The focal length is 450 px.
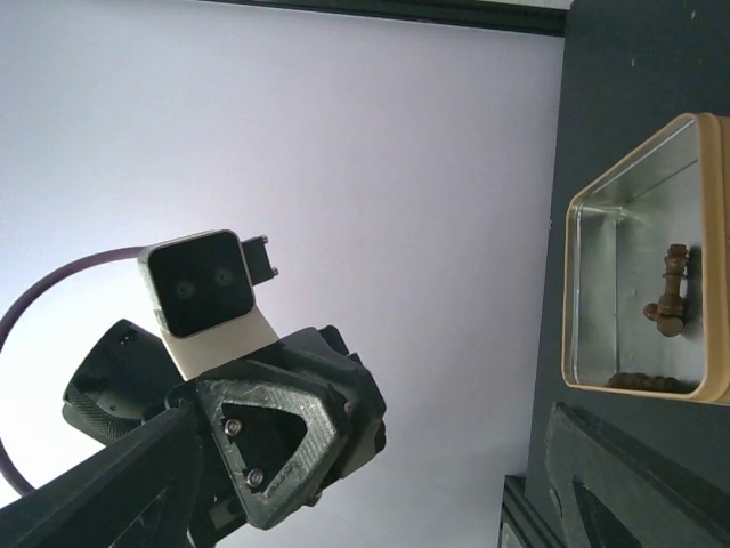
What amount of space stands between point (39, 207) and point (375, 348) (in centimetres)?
58.5

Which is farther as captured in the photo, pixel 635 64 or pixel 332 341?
pixel 635 64

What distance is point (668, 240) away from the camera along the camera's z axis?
0.366m

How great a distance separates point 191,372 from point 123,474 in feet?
0.440

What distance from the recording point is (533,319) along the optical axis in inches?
27.65

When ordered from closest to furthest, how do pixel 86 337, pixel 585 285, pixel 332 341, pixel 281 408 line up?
pixel 281 408
pixel 332 341
pixel 585 285
pixel 86 337

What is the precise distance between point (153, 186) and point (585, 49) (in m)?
0.662

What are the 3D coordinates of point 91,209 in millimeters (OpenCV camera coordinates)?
(-432, -106, 711)

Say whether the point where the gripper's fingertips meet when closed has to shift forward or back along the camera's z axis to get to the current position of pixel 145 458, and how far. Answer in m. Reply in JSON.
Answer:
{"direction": "back", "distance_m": 0.023}

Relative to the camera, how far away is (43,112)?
716 millimetres

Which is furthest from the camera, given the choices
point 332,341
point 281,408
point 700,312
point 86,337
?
point 86,337

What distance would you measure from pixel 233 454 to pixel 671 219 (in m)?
0.380

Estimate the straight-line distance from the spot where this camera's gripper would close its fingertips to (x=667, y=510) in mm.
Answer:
53

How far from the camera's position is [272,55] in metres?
0.732

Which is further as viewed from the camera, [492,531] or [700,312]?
[492,531]

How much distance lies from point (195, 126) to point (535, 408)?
67.6 centimetres

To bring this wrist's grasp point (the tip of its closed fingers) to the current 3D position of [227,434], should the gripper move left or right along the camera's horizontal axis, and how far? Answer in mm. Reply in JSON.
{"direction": "left", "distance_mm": 55}

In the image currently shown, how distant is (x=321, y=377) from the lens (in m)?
0.168

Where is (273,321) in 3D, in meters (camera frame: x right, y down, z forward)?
(-0.138, 0.073, 0.710)

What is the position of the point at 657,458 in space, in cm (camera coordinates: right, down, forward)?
(4.5, 2.8, 6.7)

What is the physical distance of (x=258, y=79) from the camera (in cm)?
73.0

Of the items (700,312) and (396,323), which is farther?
(396,323)

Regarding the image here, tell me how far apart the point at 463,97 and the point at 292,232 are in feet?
1.162

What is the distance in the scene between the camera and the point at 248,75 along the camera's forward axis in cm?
73.0

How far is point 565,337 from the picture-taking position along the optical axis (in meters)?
0.430

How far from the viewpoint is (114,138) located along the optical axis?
2.356ft

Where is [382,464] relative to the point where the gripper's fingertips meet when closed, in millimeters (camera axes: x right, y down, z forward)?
(32, 262, 600)
